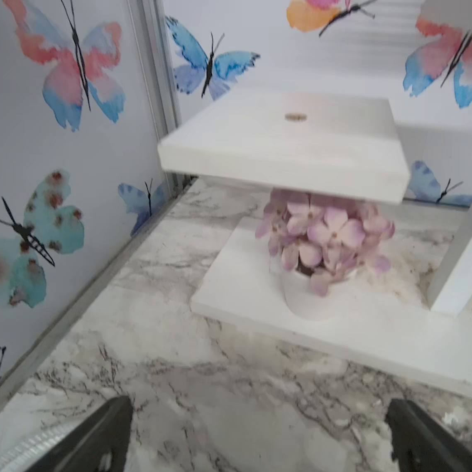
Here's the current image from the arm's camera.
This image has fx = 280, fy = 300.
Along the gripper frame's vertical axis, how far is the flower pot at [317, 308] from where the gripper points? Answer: down by 6.0 cm
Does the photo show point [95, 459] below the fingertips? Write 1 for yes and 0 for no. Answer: 1
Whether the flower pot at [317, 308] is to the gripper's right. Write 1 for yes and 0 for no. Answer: 1
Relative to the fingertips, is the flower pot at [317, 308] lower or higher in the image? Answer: higher
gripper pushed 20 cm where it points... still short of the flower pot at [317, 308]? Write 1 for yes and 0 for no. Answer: 0
